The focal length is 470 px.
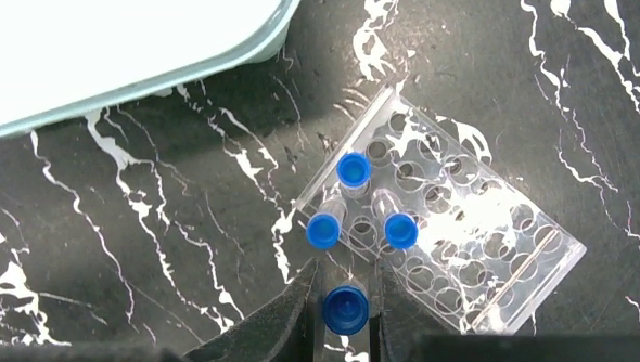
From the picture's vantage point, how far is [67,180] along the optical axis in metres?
0.280

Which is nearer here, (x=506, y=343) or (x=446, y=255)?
(x=506, y=343)

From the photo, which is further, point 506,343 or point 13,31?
point 13,31

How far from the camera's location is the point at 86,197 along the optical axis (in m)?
0.280

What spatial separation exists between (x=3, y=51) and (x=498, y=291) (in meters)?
0.299

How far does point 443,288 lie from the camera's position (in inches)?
10.49

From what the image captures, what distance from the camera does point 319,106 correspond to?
26.3 centimetres

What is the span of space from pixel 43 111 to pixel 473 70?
20.4 centimetres

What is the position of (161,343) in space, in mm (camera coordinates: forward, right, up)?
(286, -94, -97)

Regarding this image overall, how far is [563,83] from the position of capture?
0.822ft

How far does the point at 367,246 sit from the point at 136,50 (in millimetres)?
177

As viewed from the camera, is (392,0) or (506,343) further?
(392,0)

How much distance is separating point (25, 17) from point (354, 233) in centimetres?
20.4

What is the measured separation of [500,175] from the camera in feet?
0.847

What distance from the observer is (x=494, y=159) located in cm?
25.8

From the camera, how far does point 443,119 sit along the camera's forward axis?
258 mm

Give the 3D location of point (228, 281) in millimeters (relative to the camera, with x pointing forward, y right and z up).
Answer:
(278, -53, -59)
